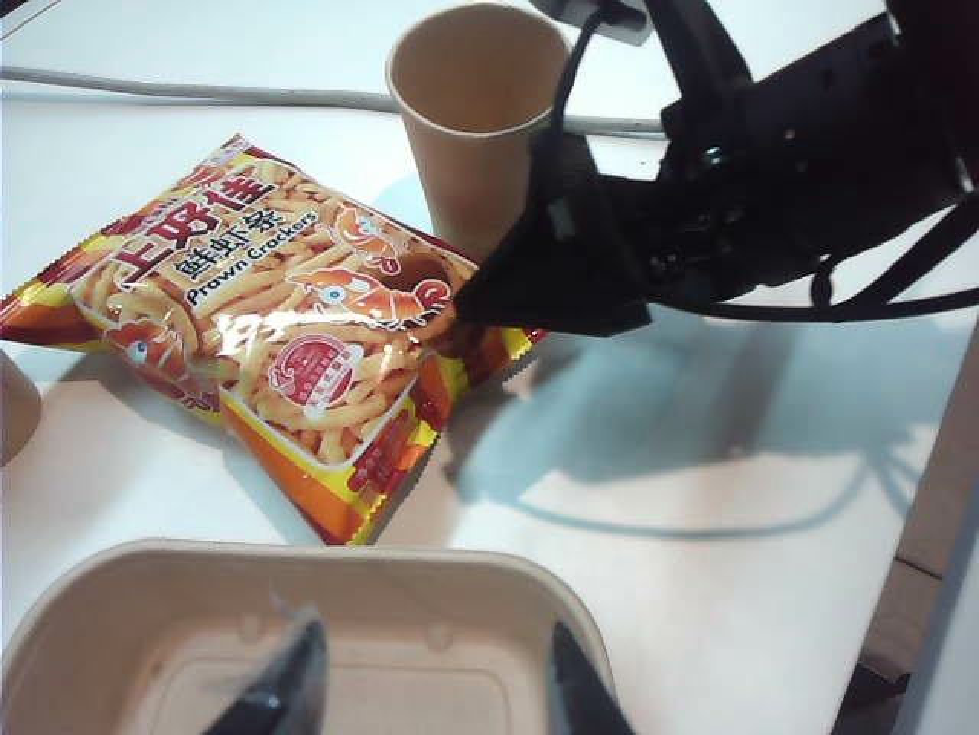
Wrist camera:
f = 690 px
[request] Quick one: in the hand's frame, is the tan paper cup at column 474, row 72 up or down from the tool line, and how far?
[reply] up by 4.6 cm
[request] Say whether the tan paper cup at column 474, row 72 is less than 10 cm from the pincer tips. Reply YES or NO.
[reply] NO
